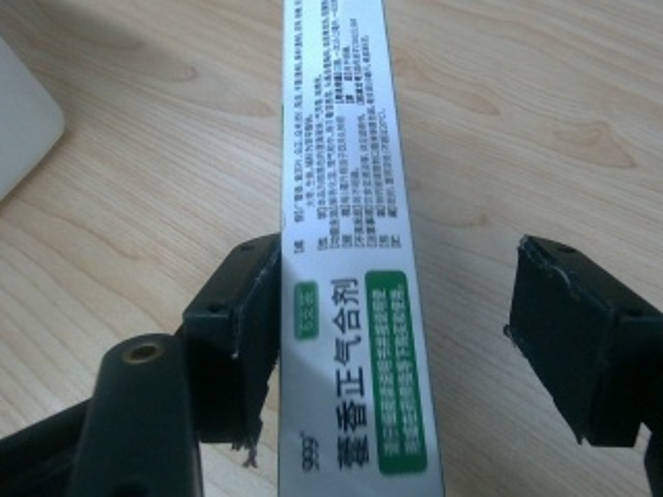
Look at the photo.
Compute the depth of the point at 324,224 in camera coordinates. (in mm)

Maybe 89 mm.

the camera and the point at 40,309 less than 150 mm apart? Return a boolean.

false

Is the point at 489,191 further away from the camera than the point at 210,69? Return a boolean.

false

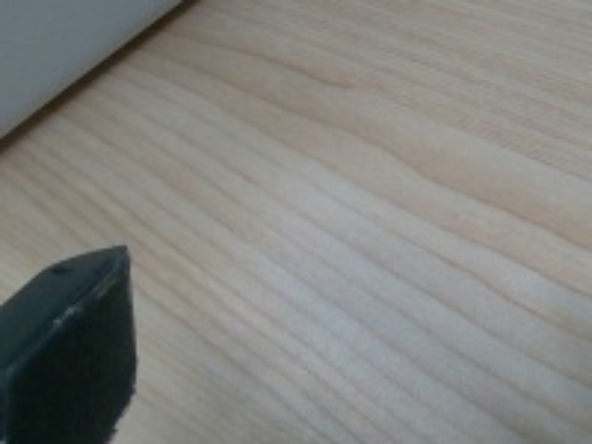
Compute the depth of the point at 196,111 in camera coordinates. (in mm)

Maybe 187 mm.

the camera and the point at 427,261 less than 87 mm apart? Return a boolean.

false

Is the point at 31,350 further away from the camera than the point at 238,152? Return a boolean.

false

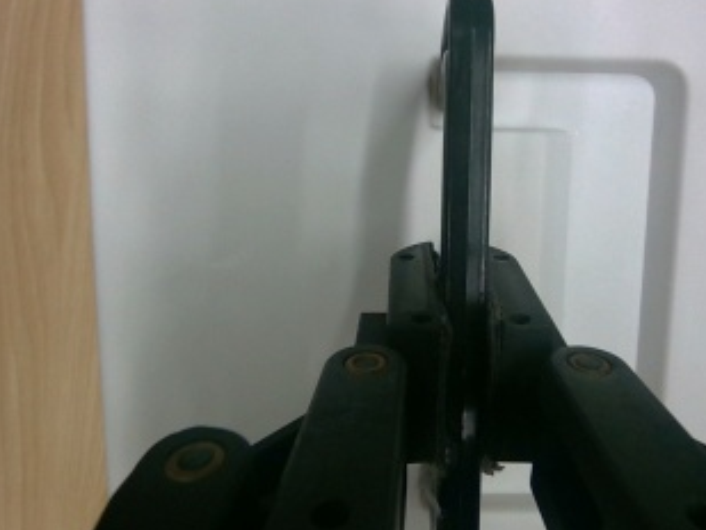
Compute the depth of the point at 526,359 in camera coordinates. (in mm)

Maybe 76 mm.

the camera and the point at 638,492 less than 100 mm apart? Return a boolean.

true

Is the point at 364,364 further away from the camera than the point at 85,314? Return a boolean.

false

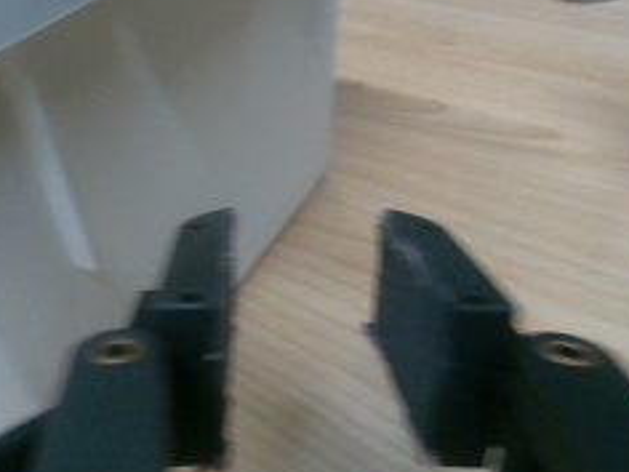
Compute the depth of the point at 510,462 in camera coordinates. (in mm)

Maybe 76 mm.

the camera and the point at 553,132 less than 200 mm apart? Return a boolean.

false

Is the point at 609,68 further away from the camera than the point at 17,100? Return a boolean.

true

